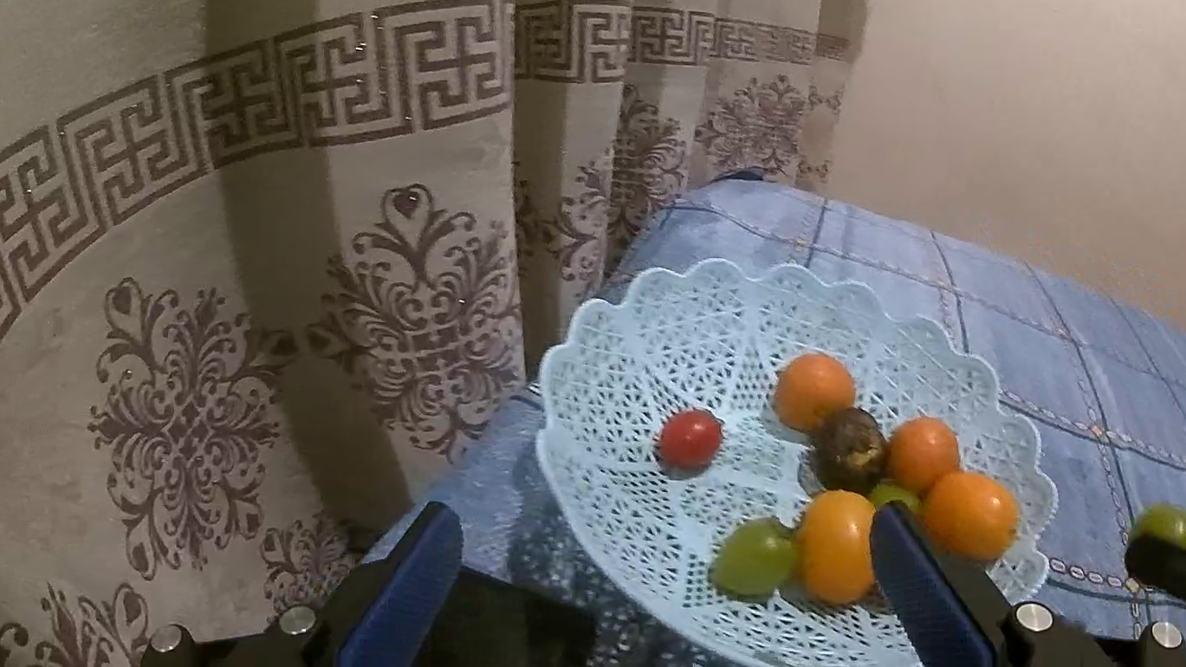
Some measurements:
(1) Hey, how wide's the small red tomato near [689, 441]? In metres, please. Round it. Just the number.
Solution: 0.03
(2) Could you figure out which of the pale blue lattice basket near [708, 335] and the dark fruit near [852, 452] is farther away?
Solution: pale blue lattice basket
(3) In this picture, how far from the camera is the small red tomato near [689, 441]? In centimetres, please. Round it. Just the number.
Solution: 22
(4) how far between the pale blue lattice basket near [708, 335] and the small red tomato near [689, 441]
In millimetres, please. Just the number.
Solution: 68
